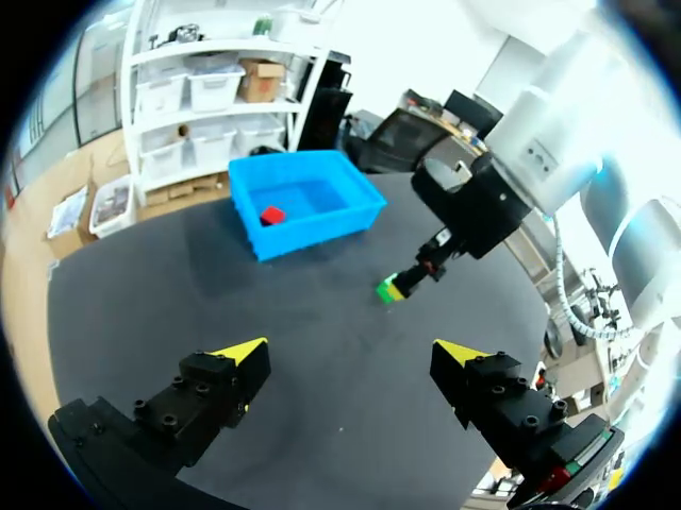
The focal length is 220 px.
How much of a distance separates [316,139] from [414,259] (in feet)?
5.25

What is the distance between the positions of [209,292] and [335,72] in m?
1.78

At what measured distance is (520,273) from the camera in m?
0.61

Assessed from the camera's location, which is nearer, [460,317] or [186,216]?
[186,216]

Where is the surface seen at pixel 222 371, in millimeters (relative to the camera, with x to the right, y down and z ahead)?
(-45, 39, 63)

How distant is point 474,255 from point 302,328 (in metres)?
0.21

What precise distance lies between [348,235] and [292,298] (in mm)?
162

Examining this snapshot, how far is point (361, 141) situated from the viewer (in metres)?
1.20

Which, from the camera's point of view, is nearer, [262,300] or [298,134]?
[262,300]

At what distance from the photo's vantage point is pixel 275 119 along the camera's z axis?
1293 millimetres

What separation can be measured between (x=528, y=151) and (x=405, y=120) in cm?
116.3

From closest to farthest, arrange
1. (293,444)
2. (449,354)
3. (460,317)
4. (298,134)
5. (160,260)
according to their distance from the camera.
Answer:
(449,354), (293,444), (160,260), (460,317), (298,134)

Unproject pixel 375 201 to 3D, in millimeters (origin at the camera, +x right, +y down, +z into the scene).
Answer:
(43, -103, 384)

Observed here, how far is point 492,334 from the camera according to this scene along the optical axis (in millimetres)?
393

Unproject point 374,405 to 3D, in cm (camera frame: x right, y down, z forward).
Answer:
(3.0, 18.5, 24.1)

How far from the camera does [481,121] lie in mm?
2075

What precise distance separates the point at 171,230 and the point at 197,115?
101.7 centimetres

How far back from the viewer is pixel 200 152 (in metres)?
1.01

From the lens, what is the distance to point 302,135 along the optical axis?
1.54m

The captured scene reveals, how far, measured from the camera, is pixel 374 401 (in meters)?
0.24

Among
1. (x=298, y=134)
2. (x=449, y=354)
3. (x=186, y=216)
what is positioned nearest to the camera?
(x=449, y=354)

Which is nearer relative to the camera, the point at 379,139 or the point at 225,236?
the point at 225,236

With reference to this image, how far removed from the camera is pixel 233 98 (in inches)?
32.81
